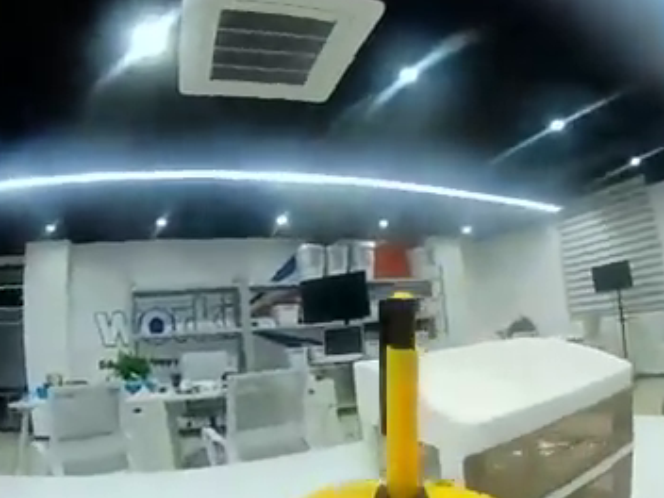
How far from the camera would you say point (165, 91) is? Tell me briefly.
It's roughly 8.4 feet from the lens.
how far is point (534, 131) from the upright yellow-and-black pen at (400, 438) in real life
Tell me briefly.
That's roughly 13.0 feet.
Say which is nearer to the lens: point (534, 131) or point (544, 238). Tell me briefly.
It looks like point (534, 131) is nearer.
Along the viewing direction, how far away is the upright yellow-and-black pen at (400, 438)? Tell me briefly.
Its depth is about 0.3 feet.
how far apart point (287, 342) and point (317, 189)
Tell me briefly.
Straight line: 6.4 feet.
